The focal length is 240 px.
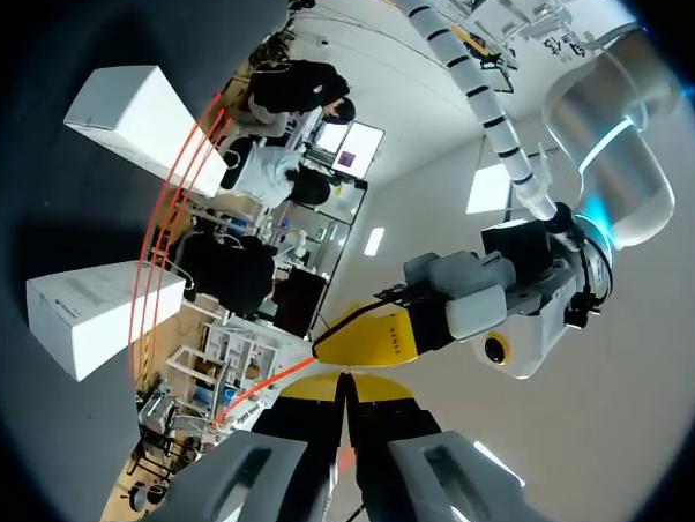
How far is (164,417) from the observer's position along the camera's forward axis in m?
1.472

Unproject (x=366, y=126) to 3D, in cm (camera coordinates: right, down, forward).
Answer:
(20.2, -142.9, 230.2)

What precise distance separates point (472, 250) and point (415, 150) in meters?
2.275

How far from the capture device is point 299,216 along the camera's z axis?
19.370 feet

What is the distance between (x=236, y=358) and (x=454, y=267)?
494.8 cm

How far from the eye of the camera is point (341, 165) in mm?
2325

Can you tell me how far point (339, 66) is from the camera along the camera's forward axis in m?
2.199

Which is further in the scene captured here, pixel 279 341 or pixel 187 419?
pixel 279 341

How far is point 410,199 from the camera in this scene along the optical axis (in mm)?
4151

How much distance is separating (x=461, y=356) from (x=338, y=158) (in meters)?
2.199

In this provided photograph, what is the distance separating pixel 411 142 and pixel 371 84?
4.274ft

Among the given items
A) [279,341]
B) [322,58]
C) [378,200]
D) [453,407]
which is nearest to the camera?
[453,407]

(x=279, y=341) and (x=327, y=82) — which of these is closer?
(x=327, y=82)

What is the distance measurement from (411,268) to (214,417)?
3.118 meters

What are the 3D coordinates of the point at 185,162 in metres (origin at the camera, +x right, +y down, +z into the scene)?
(-0.190, -0.118, 0.223)

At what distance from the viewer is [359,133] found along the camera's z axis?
7.562 feet

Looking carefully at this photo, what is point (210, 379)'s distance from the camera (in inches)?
90.84

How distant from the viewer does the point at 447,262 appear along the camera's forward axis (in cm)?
12.0

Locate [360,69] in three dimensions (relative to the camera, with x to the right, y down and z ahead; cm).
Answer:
(15.5, -221.6, 217.9)

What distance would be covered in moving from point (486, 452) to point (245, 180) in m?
2.375

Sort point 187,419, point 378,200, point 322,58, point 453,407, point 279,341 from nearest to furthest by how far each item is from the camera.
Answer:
1. point 453,407
2. point 187,419
3. point 322,58
4. point 279,341
5. point 378,200

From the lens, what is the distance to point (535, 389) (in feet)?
3.418

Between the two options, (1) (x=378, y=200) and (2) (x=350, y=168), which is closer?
(2) (x=350, y=168)
